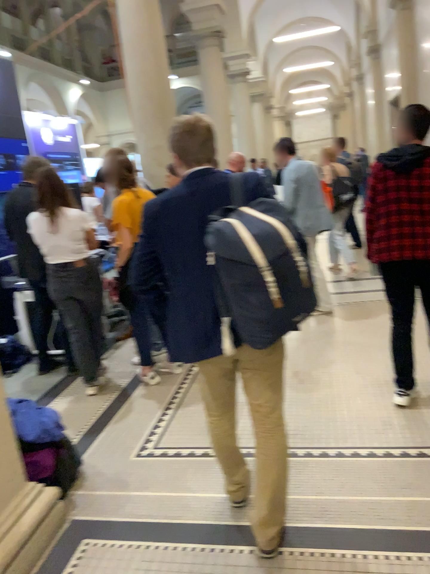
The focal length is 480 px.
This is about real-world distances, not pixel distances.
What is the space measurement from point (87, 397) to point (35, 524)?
155cm

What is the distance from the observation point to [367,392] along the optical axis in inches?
122

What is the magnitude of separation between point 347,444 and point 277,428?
87 cm

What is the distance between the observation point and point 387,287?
2.94 metres

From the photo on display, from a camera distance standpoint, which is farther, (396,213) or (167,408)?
(167,408)

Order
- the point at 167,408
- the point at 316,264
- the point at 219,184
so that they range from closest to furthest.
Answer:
1. the point at 219,184
2. the point at 167,408
3. the point at 316,264

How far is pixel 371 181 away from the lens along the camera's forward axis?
289cm

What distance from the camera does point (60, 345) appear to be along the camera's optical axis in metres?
4.19

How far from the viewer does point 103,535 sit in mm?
2119

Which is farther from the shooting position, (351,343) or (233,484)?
(351,343)

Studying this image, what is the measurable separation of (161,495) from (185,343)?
1.00m

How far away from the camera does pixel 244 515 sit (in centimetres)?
213

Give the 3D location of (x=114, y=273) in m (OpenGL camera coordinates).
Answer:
(-0.78, 0.09, -3.68)

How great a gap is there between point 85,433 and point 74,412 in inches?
13.6

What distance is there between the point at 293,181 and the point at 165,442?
2.73 m

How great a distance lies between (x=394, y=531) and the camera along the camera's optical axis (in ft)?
6.36

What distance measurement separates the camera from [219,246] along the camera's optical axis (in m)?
1.52

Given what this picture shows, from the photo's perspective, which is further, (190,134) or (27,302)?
(27,302)

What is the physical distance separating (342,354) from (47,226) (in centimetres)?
241

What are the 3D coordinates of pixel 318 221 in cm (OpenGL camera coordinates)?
(100, 62, -466)

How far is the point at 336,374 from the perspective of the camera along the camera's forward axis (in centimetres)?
344

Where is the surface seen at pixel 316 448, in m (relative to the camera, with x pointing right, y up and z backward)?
(0.53, -0.87, -2.56)

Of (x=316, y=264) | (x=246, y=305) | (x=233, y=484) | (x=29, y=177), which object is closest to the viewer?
(x=246, y=305)
